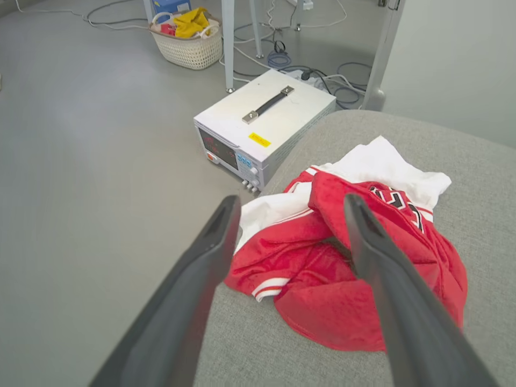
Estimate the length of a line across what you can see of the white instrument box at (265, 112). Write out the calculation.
True size ≈ 35.6 cm
Endpoints: (218, 164), (296, 78)
Size in the image = √((296 - 218)² + (164 - 78)²) = 116 px
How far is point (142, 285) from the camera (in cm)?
61.8
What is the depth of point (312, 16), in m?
1.56
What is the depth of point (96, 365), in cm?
52.1
